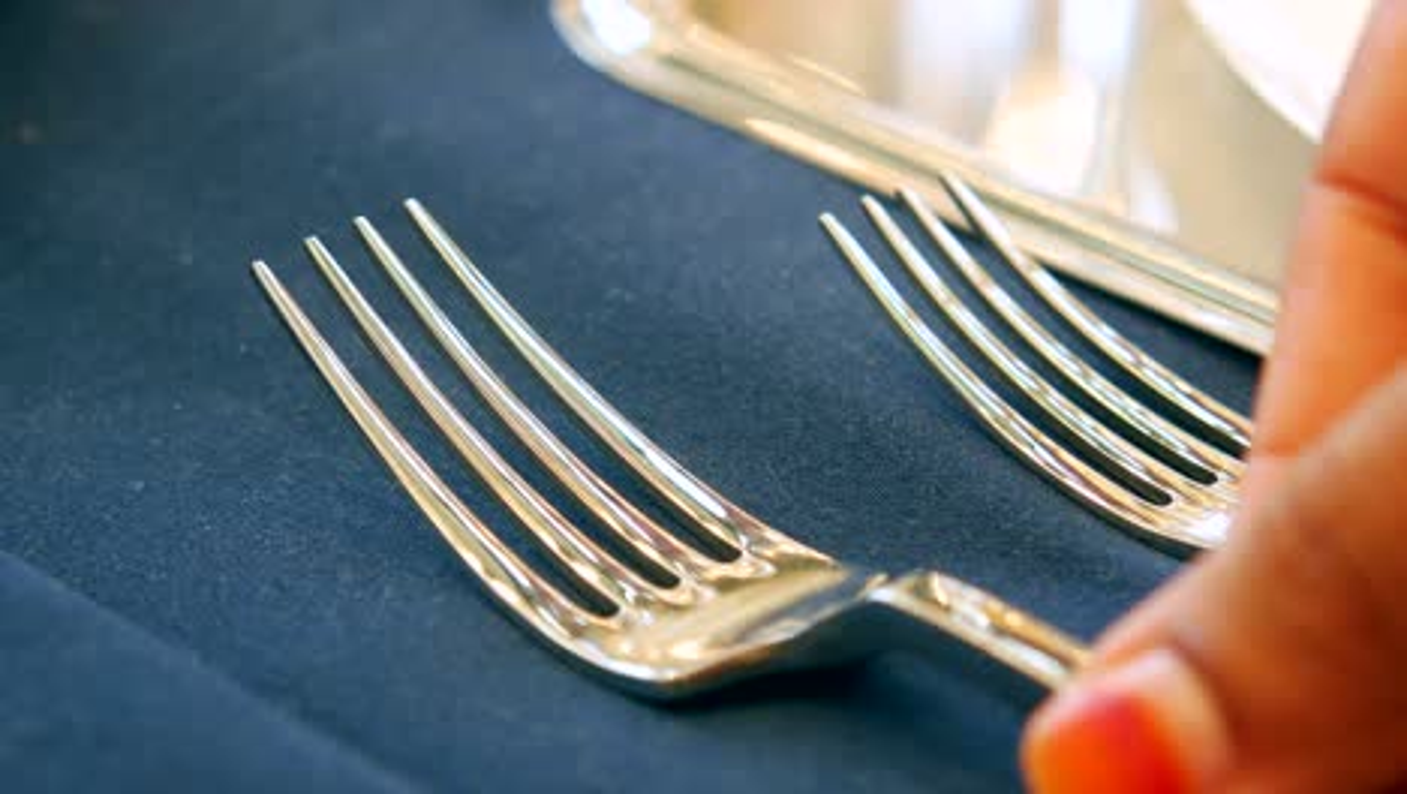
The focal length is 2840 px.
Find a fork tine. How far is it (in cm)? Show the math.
Location: (602, 410)
Opposite edges: (407, 209), (747, 548)
Size in the image = sqrt((747 - 407)^2 + (548 - 209)^2) = 480 px
Actual size: about 5.3 cm
Depth = focal length * actual size / size in the image = 2840 * 5.3 / 480 = 31.4 cm
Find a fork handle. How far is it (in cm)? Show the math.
Location: (984, 627)
Opposite edges: (888, 581), (1083, 666)
Size in the image = sqrt((1083 - 888)^2 + (666 - 581)^2) = 213 px
Actual size: about 2.0 cm
Depth = focal length * actual size / size in the image = 2840 * 2.0 / 213 = 26.7 cm
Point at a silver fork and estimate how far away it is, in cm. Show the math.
Location: (638, 612)
Opposite edges: (254, 269), (1053, 684)
Size in the image = sqrt((1053 - 254)^2 + (684 - 269)^2) = 900 px
Actual size: about 9.3 cm
Depth = focal length * actual size / size in the image = 2840 * 9.3 / 900 = 29.3 cm
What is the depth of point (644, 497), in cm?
31.3
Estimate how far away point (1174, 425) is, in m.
0.329
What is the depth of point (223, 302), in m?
0.362
